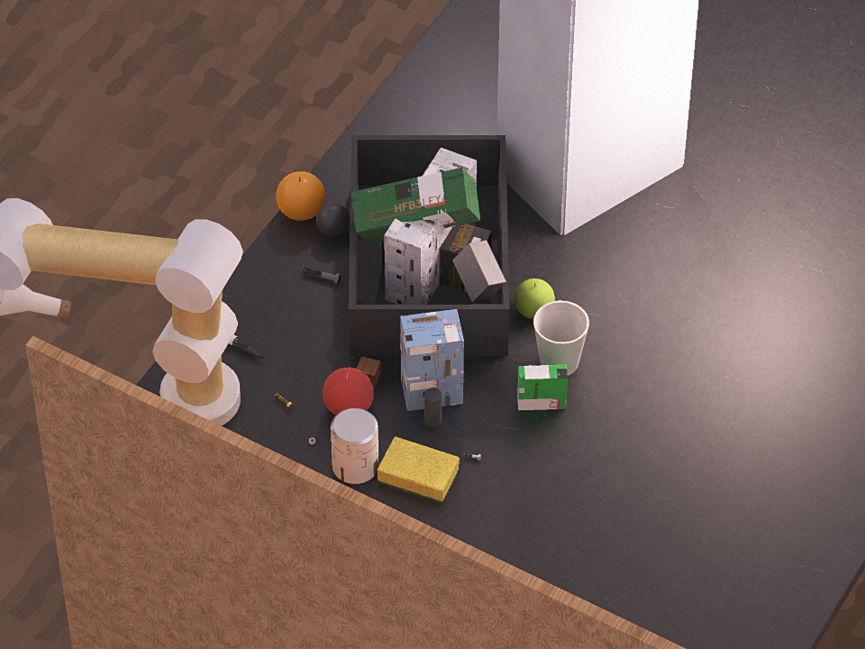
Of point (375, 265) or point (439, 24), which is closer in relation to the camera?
point (375, 265)

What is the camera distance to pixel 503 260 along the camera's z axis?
5.32 metres

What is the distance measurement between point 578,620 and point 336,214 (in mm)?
1105

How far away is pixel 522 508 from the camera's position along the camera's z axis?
5.15m

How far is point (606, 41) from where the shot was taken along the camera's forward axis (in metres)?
5.21

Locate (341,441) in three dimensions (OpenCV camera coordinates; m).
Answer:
(-0.142, 0.183, 5.102)

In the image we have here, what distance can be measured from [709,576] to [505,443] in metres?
0.41

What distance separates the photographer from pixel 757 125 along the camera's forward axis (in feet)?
18.61

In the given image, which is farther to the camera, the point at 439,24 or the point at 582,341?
the point at 439,24

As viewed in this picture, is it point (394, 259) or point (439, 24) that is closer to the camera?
point (394, 259)

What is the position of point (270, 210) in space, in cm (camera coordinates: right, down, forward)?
(-33.7, -23.7, 677.9)

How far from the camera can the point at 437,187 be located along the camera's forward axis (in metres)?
5.30

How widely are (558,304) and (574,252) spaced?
0.726ft

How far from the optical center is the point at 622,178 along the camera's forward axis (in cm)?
551.1

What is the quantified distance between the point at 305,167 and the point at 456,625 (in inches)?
86.88

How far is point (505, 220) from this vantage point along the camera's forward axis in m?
5.37

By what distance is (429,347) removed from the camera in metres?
5.16
